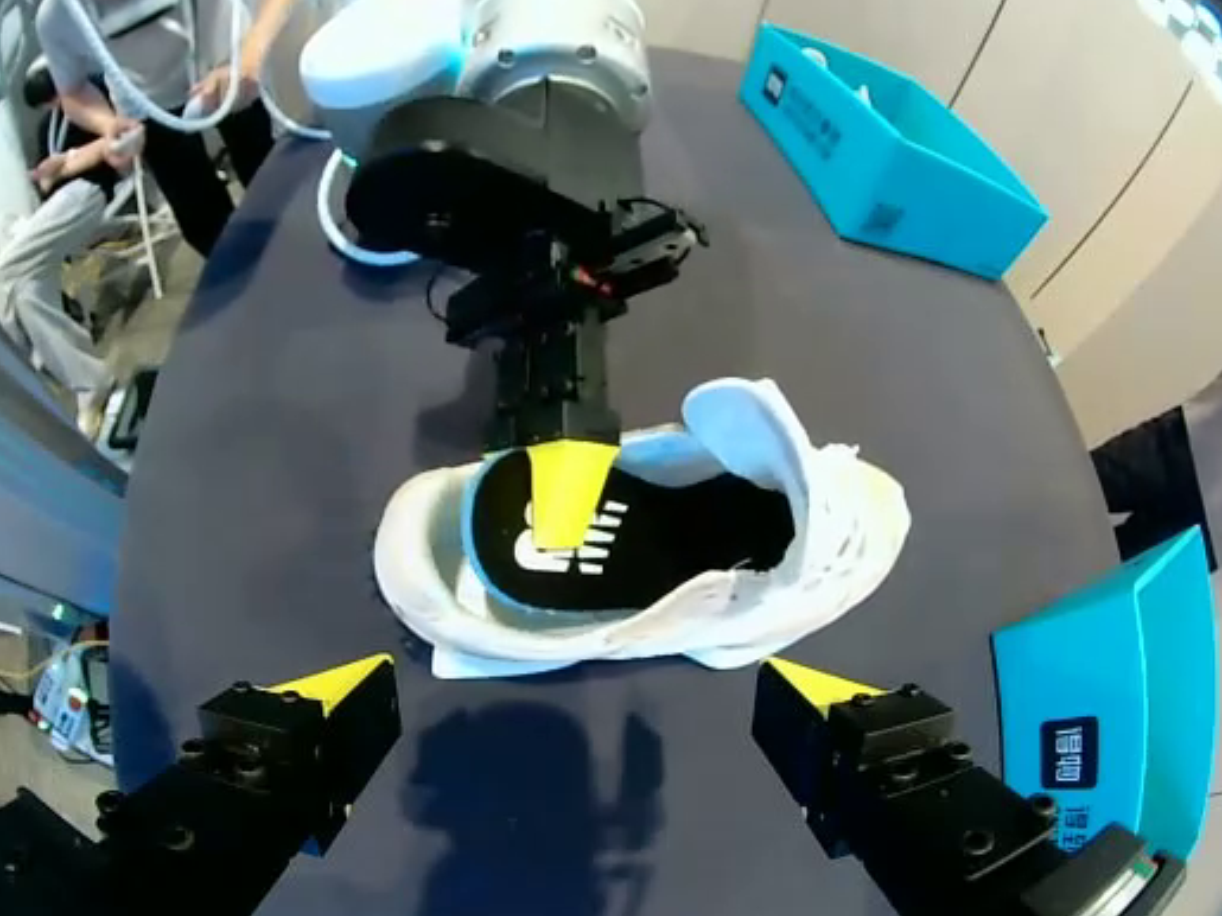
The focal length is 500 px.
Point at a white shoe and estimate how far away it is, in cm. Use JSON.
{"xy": [822, 589], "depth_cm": 22.0}
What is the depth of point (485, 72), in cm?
16.2
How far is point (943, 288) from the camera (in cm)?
42.7
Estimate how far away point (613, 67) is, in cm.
16.3
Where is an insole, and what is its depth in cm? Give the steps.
Position in the image: (658, 535)
Edges: (621, 608), (636, 478)
Apparent size = √((636 - 621)² + (608 - 478)²) = 131 px
Real size ≈ 4.9 cm
Depth = focal length × real size / apparent size = 500 × 4.9 / 131 = 18.7 cm
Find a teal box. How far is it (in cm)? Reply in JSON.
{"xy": [902, 179], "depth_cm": 34.1}
